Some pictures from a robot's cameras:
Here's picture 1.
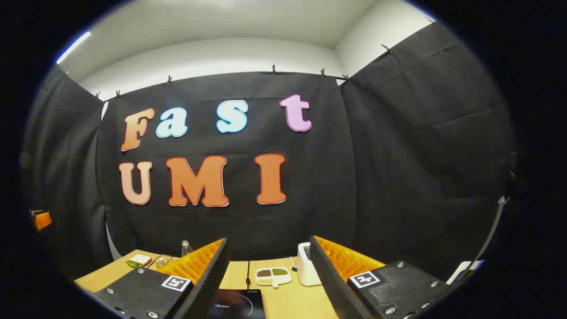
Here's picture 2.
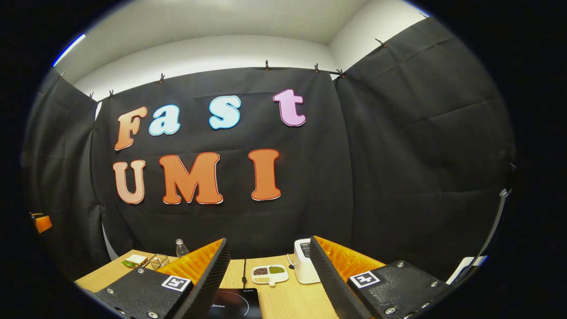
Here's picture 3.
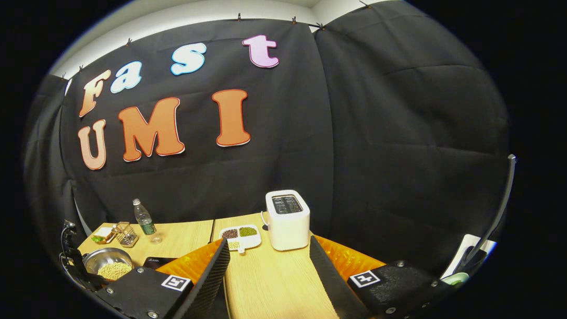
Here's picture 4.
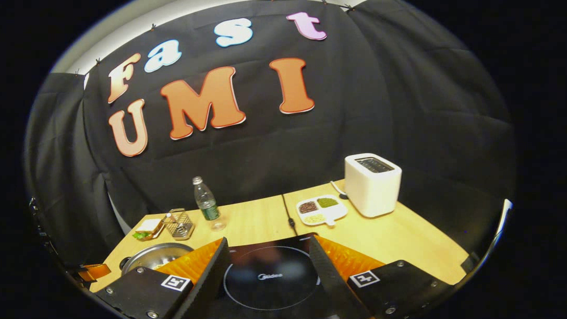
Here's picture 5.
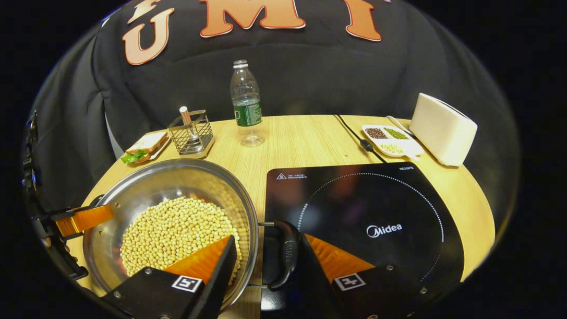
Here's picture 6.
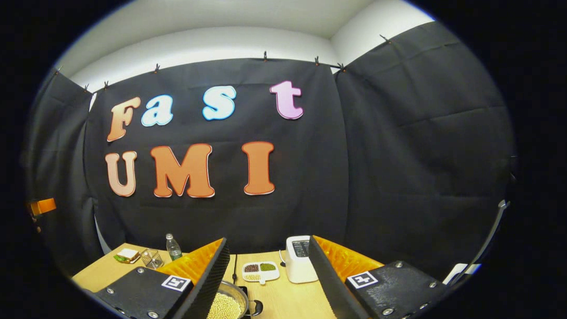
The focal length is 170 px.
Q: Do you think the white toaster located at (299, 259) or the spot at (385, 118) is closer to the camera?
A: white toaster located at (299, 259)
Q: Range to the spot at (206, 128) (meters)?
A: 0.861
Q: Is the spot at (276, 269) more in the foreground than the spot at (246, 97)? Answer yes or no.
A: Yes.
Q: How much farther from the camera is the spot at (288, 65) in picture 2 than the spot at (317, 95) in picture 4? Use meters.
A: 0.467
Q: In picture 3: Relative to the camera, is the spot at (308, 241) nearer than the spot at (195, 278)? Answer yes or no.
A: No.
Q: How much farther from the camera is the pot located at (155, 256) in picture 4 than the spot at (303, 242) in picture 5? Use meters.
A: 0.192
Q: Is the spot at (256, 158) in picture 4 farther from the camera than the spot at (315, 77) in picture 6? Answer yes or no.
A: No.
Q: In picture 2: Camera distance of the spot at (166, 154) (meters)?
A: 0.834
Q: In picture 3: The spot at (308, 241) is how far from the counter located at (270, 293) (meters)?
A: 0.235
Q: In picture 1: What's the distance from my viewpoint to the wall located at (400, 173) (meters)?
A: 0.763
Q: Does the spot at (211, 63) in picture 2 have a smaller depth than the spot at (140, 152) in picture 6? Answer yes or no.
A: No.
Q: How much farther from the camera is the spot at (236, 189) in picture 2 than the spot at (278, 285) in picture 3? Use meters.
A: 0.595
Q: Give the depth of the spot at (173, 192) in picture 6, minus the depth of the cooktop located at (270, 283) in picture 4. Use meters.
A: 0.545
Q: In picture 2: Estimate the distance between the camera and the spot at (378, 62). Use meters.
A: 0.809
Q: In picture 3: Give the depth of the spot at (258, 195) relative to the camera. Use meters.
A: 0.902
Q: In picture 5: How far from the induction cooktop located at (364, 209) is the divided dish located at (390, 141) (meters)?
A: 0.321
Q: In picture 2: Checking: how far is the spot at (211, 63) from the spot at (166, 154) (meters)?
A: 0.907
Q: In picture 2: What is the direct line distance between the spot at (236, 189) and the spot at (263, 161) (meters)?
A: 0.237
